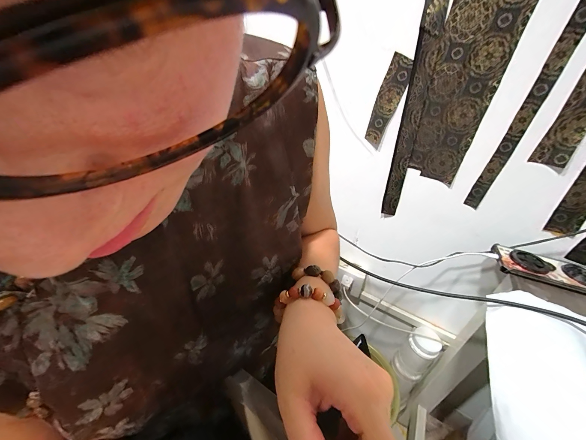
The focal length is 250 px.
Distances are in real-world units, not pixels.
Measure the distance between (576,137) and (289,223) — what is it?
50.3 centimetres

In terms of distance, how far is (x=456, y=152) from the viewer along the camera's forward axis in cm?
50.4

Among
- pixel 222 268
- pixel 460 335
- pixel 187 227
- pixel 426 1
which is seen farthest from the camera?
pixel 460 335

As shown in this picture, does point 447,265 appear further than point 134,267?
Yes

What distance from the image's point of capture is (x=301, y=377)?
17.1 centimetres

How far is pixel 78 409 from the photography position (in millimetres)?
173

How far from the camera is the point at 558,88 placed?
1.293 feet

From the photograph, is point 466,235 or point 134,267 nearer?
point 134,267

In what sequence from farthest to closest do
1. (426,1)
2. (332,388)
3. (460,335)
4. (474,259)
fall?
(460,335) > (474,259) > (426,1) > (332,388)

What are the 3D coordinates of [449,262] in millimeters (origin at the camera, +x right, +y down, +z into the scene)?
(369, 100, 593)

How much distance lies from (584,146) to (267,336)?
57.8 centimetres

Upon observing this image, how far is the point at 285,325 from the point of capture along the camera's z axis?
8.44 inches

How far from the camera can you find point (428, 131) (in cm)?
51.1

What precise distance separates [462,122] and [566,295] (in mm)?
346

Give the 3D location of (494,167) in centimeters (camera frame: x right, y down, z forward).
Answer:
(38.7, -10.0, 48.3)

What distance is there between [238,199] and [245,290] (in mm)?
94

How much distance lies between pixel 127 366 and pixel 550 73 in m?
0.66

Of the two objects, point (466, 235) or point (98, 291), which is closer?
point (98, 291)

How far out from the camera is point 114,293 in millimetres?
175

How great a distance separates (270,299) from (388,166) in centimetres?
43.7

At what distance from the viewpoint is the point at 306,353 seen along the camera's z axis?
178mm

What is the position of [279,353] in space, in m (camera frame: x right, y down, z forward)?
(-0.011, 0.104, 0.197)

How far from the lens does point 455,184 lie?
53.9 centimetres
